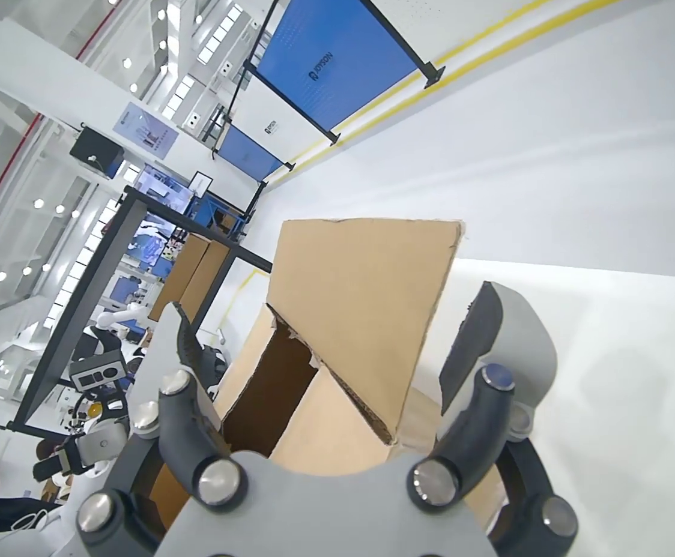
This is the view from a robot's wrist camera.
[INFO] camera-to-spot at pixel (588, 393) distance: 217 mm
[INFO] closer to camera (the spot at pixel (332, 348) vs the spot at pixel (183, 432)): the spot at pixel (183, 432)
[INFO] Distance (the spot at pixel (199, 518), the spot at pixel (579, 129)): 1449 mm
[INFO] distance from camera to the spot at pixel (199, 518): 55 mm
